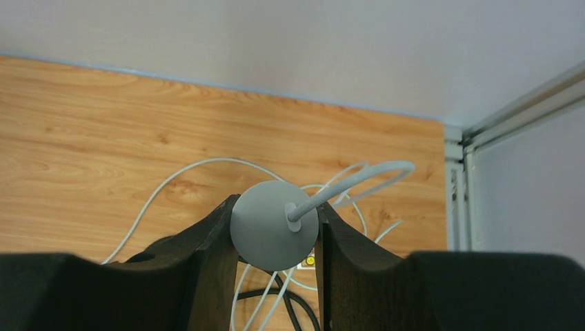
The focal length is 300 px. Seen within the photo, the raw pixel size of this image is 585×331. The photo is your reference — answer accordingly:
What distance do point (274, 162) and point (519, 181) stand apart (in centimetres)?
32.1

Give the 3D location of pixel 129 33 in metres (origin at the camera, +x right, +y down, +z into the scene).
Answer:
(-0.182, -0.148, 0.334)

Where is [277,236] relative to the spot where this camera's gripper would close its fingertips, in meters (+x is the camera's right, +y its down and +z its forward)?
(0.001, 0.009, -0.031)

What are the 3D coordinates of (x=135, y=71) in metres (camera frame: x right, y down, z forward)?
(-0.215, -0.129, 0.410)

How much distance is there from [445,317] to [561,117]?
0.429 m

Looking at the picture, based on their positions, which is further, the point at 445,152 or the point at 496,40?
the point at 445,152

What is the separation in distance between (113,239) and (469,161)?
0.512 metres

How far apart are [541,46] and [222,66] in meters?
0.342

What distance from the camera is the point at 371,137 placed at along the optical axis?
0.424 metres

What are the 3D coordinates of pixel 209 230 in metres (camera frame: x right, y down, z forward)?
(-0.026, 0.022, 0.097)

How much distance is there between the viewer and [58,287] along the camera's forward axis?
0.116 ft

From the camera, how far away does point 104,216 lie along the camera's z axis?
0.365m

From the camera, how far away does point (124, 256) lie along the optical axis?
0.354m

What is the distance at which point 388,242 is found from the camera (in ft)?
1.265

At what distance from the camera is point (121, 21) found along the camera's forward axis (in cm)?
31.6

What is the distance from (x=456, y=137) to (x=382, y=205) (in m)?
0.174

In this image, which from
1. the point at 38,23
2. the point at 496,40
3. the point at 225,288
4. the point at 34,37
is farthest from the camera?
the point at 34,37

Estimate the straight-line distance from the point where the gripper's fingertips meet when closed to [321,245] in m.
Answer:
0.047

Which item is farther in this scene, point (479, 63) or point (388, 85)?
point (388, 85)

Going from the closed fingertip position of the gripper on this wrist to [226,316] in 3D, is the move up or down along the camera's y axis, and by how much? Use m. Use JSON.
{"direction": "down", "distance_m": 0.038}

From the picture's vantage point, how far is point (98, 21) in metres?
0.320

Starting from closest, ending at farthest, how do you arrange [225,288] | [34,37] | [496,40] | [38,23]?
[225,288], [496,40], [38,23], [34,37]

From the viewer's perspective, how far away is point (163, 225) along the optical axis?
36.8 cm

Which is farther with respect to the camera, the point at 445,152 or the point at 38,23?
the point at 445,152

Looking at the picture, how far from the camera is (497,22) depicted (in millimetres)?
262

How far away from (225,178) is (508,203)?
1.251 ft

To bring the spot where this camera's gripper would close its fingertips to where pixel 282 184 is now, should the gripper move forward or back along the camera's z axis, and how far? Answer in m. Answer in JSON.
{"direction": "back", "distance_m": 0.023}
